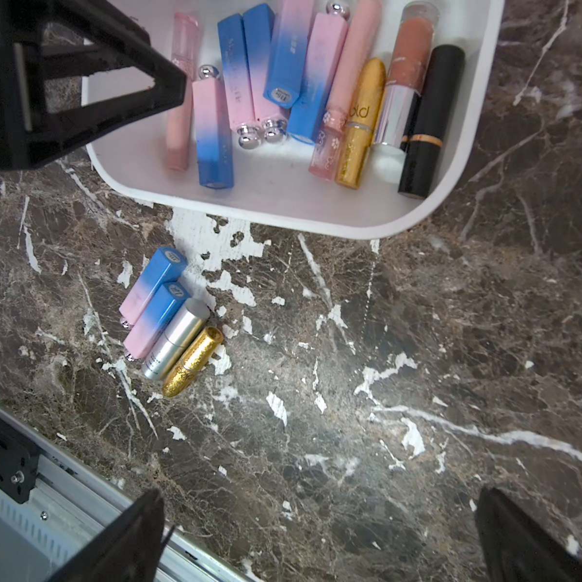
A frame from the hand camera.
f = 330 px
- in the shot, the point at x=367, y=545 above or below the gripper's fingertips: below
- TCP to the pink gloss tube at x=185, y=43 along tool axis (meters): 0.236
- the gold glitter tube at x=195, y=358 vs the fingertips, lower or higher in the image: higher
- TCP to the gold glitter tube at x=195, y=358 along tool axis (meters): 0.155
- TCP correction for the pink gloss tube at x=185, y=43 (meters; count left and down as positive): 0.104, -0.134
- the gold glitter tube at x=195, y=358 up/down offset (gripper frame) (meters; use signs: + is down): 0.079
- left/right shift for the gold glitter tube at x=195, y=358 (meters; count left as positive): 0.105
